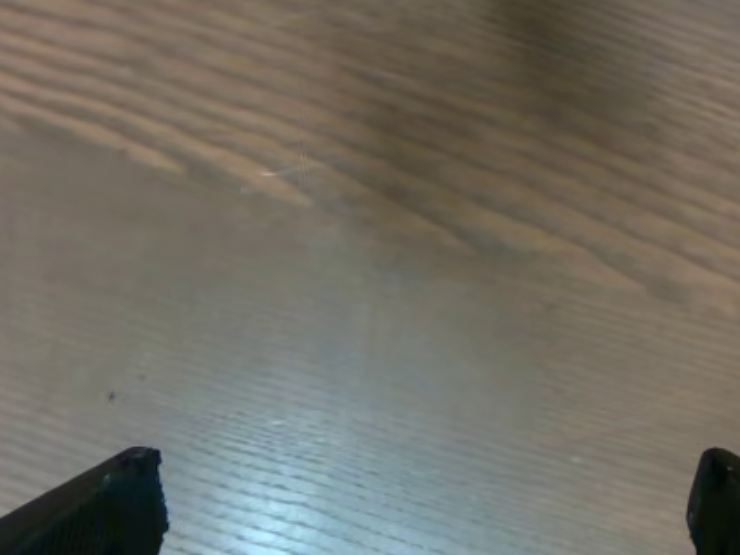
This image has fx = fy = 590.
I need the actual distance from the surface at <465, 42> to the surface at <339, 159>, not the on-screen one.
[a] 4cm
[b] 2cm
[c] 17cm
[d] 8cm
d
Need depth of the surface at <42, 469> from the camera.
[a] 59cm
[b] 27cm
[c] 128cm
b
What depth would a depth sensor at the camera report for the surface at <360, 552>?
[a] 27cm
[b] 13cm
a
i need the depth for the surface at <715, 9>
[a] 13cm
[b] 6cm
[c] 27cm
c
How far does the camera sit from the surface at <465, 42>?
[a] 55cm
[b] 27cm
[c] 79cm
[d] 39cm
b
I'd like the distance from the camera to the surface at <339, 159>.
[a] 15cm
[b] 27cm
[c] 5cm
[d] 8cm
b
